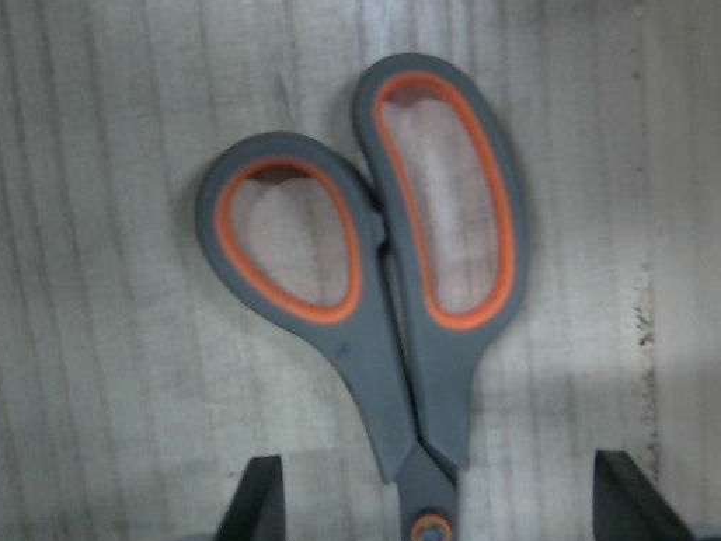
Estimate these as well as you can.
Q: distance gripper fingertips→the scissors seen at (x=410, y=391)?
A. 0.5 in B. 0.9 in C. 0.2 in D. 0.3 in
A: B
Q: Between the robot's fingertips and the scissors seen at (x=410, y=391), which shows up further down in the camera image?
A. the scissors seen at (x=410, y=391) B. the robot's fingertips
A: B
